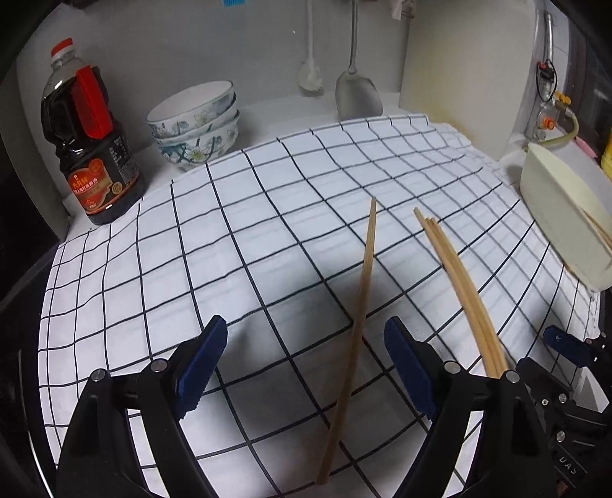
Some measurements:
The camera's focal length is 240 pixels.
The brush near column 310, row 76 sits 0.320 meters from the camera.
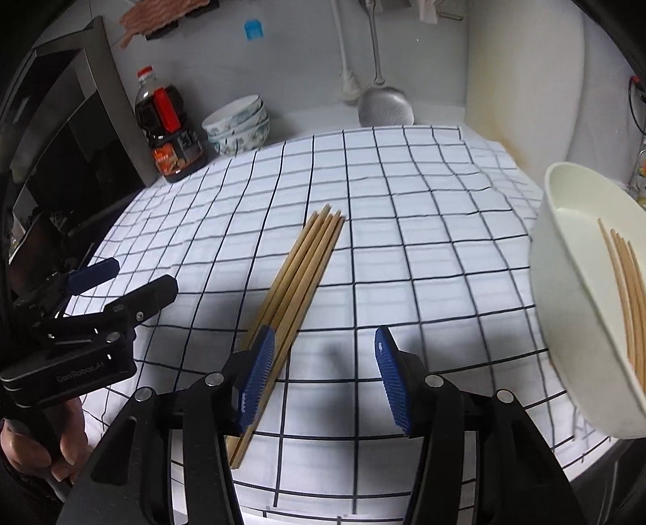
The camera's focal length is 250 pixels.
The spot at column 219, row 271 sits 0.236 meters from the camera.
